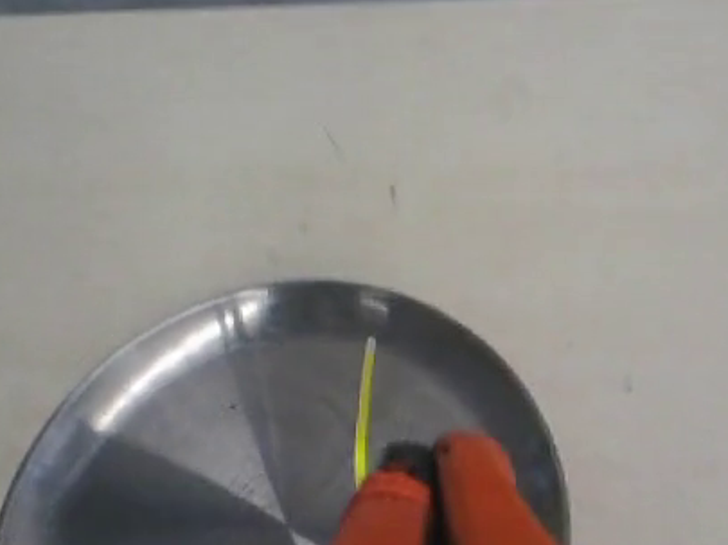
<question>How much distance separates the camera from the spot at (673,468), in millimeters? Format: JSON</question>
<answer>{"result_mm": 424}</answer>
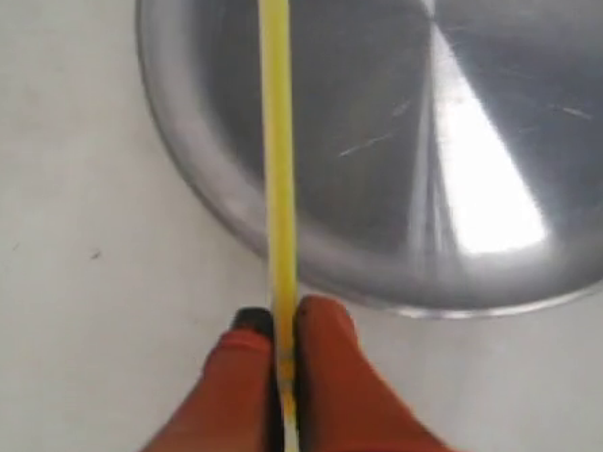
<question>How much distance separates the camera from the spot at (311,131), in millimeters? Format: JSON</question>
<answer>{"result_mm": 294}</answer>
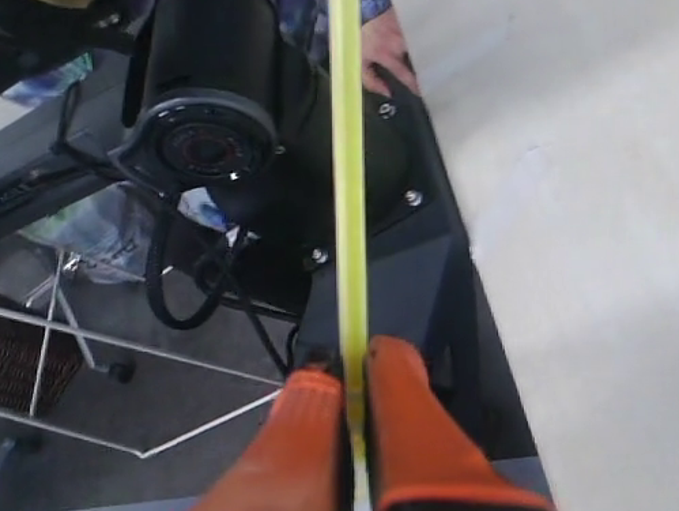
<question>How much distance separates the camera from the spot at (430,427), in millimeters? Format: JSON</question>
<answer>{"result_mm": 88}</answer>
